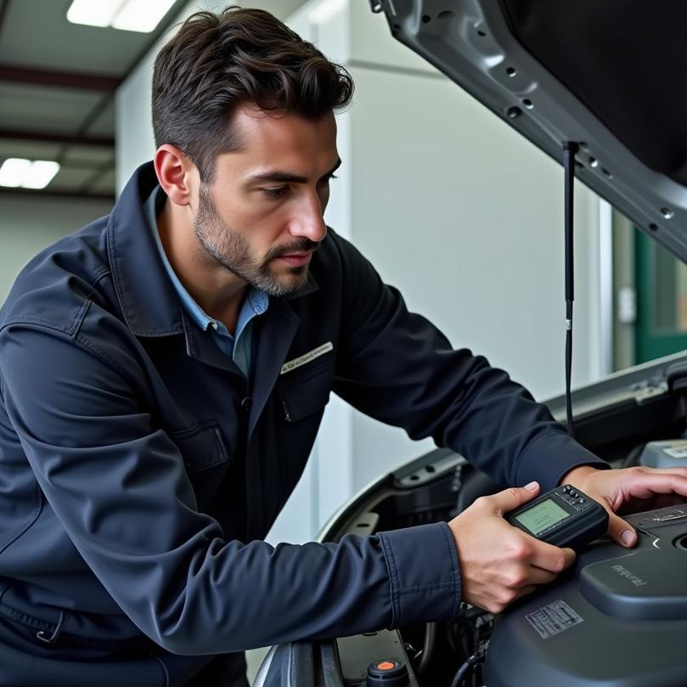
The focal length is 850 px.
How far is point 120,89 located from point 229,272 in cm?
532

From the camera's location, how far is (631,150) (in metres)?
1.22

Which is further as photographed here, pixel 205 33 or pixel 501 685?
pixel 205 33

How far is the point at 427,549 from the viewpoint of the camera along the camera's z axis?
2.67 ft

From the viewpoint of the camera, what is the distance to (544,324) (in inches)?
133

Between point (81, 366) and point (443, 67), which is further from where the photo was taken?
point (443, 67)

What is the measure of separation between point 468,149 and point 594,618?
9.02 ft

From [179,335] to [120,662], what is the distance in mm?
423

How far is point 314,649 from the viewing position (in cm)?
82

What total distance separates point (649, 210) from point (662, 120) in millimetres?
177

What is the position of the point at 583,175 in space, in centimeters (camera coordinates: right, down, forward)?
(37, -26, 129)

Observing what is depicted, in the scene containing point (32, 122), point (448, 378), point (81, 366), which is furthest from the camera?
point (32, 122)

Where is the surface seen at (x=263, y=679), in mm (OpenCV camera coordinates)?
(-80, 340, 853)

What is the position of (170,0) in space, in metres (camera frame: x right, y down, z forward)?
(-0.93, -1.84, 4.60)

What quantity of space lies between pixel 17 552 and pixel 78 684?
0.62 ft

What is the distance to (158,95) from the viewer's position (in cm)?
112

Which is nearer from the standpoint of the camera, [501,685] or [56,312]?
[501,685]

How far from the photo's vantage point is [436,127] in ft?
10.5

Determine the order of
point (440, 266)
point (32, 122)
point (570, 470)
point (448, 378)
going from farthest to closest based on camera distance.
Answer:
point (32, 122)
point (440, 266)
point (448, 378)
point (570, 470)

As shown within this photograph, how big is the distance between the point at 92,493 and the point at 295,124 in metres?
0.48

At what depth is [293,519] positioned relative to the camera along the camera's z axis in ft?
11.2

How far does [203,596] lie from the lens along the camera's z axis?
791mm

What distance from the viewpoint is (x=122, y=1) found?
461 cm
